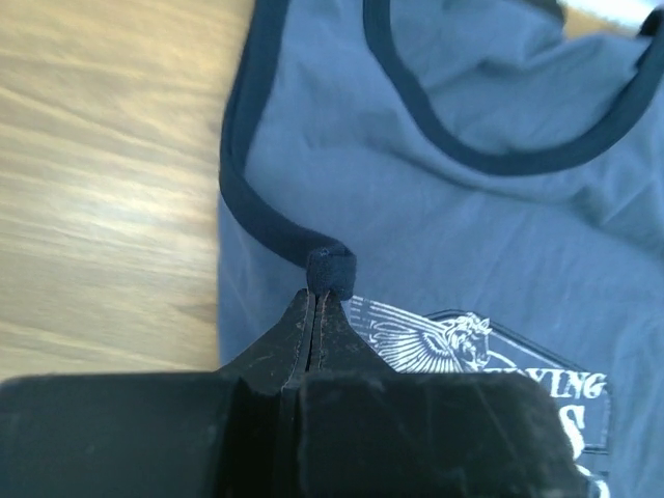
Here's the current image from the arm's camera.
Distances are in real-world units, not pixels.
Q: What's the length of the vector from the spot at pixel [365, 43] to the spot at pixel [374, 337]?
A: Close to 15.9 cm.
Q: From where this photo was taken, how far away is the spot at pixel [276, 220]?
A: Estimated at 18.5 cm.
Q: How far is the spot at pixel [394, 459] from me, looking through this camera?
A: 3.0 cm, roughly.
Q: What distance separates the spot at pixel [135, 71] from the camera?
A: 19.5 cm or so.
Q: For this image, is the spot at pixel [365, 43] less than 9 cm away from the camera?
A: No.
